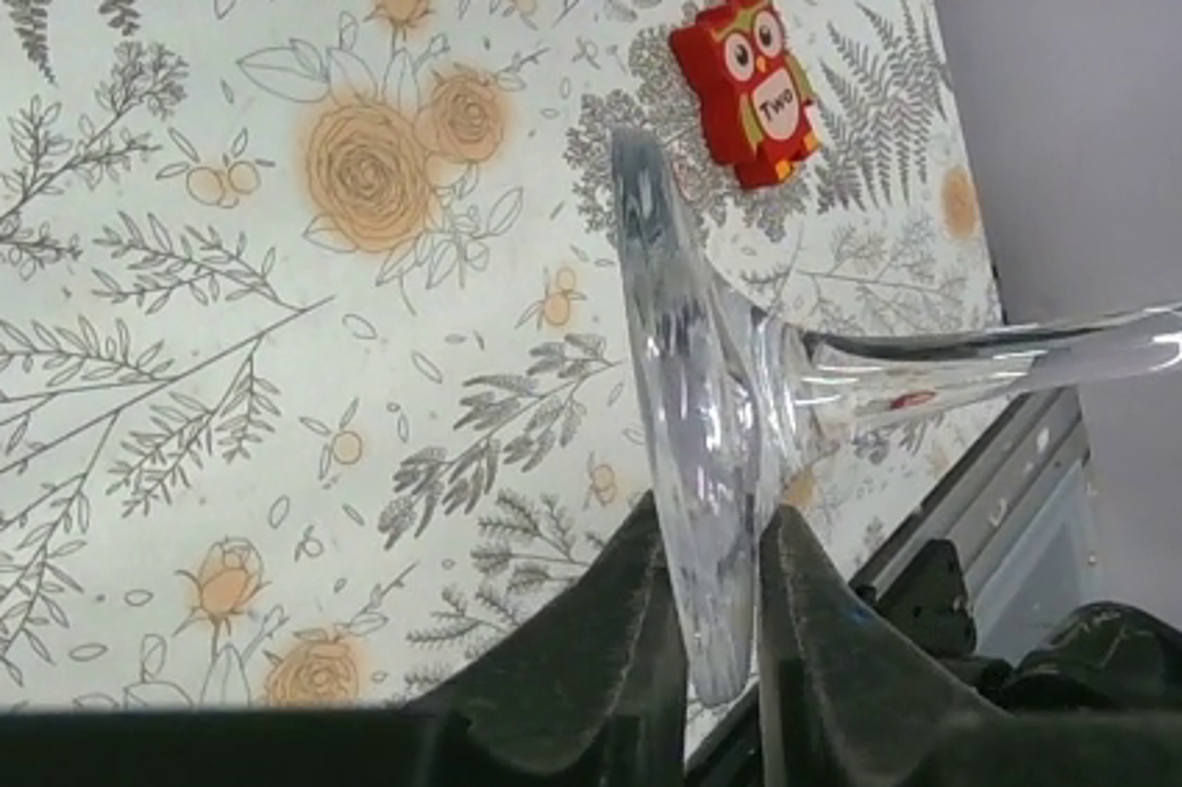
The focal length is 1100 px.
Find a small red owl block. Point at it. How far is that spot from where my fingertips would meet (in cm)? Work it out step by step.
Where the fingertips would meet: pixel (724, 526), depth: about 14.9 cm
Small red owl block: pixel (735, 57), depth: about 41.1 cm
Forward = object depth - fingertip depth = 41.1 - 14.9 = 26.2 cm
Right of the fingertips: about 0.2 cm
Down from the fingertips: about -14.5 cm
Total distance = sqrt(forward^2 + right^2 + down^2) = sqrt(26.2^2 + 0.2^2 + (-14.5)^2) = 29.9 cm
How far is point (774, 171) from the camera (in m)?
0.430
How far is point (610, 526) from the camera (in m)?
0.378
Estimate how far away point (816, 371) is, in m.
0.131
